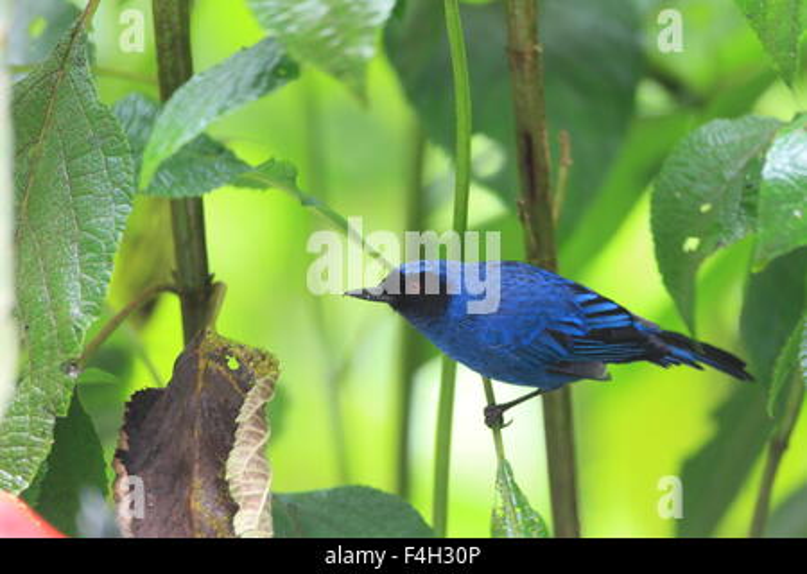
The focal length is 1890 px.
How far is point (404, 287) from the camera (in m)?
0.56
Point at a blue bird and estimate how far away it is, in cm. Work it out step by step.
Pixel: (533, 325)
Endpoints: (347, 293), (748, 375)
Size in the image = sqrt((748 - 347)**2 + (375 - 293)**2) = 409 px
Physical size ~ 12.6 cm
Distance = focal length * physical size / size in the image = 1890 * 12.6 / 409 = 58.2 cm
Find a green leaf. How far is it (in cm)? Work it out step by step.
Pixel: (707, 200)
Endpoints: (668, 289), (745, 117)
Size in the image = sqrt((745 - 668)**2 + (289 - 117)**2) = 188 px
Physical size ~ 6.7 cm
Distance = focal length * physical size / size in the image = 1890 * 6.7 / 188 = 67.4 cm
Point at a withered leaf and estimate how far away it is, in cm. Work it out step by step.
Pixel: (198, 447)
Endpoints: (164, 537), (235, 343)
Size in the image = sqrt((235 - 164)**2 + (537 - 343)**2) = 207 px
Physical size ~ 7.0 cm
Distance = focal length * physical size / size in the image = 1890 * 7.0 / 207 = 63.9 cm
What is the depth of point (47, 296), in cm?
62.3
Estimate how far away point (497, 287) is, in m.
0.59
